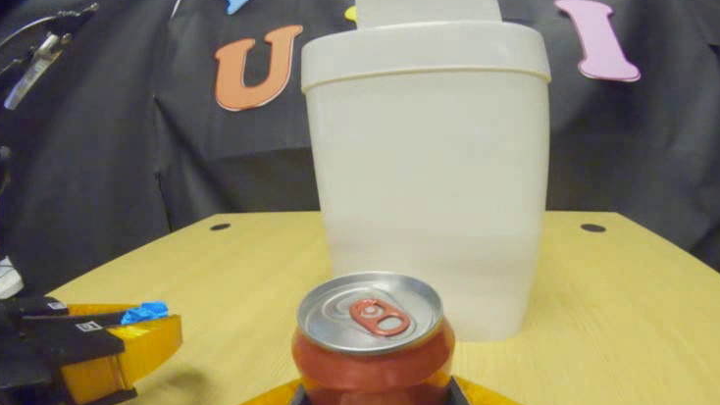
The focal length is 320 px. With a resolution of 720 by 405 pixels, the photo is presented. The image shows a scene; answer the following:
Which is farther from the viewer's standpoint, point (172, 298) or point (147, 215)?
point (147, 215)

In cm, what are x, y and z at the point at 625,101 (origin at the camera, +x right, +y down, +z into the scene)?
(61.0, -31.2, 50.2)

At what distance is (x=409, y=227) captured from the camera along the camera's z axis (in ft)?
0.800

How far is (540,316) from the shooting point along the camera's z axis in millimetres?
263

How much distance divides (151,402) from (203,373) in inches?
2.59

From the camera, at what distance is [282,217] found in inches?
30.85

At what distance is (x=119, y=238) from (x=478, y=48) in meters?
1.061

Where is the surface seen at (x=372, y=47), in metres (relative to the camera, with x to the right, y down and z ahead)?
(0.007, -0.135, 0.211)

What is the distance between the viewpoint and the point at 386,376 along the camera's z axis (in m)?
0.086

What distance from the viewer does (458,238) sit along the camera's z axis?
23.3 centimetres

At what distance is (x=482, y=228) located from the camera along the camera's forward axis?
22.4cm

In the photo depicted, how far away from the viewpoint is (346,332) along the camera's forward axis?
9.6 cm

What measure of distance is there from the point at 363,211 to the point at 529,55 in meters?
0.193

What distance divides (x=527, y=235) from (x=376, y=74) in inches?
7.08

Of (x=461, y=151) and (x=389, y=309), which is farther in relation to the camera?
(x=461, y=151)

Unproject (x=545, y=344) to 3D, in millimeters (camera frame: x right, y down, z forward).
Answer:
(168, 140, 217)

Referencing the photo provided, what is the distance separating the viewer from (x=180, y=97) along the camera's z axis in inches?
35.15

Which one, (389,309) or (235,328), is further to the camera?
(235,328)

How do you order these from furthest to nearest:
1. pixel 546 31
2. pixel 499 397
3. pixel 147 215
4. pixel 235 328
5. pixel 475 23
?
pixel 147 215, pixel 546 31, pixel 235 328, pixel 475 23, pixel 499 397

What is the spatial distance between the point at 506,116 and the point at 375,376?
0.200 m

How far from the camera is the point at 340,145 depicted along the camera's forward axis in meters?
0.244

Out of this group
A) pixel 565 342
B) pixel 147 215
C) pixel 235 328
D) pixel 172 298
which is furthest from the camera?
pixel 147 215

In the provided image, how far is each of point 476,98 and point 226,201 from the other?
2.887ft
